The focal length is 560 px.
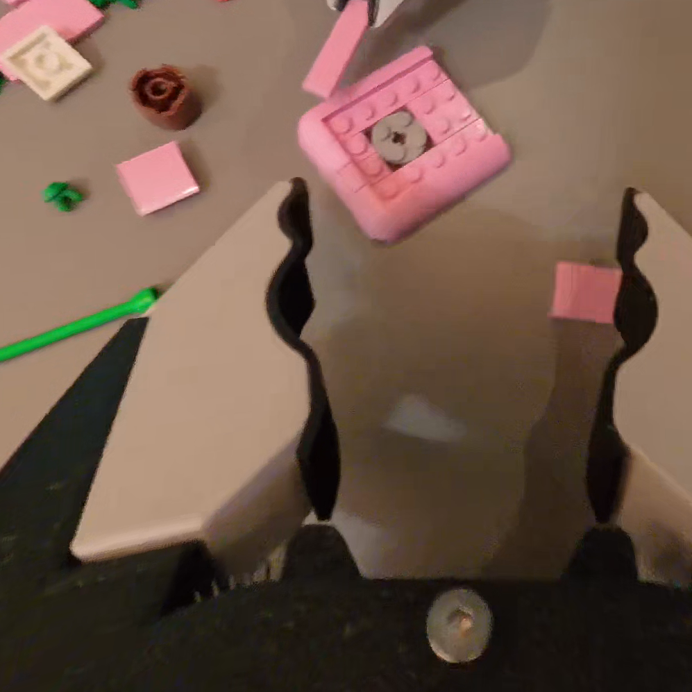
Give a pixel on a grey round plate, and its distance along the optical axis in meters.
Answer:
(397, 138), 0.159 meters

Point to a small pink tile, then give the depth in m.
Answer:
[586, 292], 0.149 m

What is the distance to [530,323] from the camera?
0.153 meters

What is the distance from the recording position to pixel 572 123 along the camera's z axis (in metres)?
0.157

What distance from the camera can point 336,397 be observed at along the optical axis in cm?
15.8

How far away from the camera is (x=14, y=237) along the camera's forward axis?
0.174 metres

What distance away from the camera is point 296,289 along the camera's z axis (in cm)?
10.5

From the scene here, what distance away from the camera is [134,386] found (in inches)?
3.50

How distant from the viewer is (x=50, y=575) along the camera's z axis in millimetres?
71

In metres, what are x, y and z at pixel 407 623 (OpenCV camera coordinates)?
(0.007, 0.024, 0.056)

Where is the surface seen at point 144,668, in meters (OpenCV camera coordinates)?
(-0.015, 0.026, 0.058)

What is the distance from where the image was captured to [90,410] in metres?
0.087
